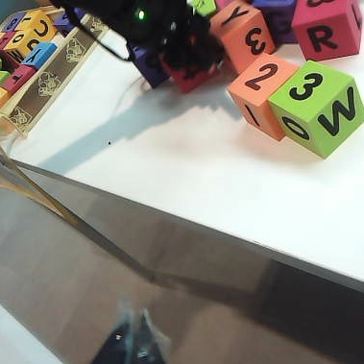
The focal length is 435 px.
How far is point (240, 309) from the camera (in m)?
1.102
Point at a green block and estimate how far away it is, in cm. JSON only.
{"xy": [316, 106], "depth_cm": 33.7}
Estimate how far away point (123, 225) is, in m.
1.497
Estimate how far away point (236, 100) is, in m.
0.408
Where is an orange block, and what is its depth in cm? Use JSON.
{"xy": [265, 81], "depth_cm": 38.4}
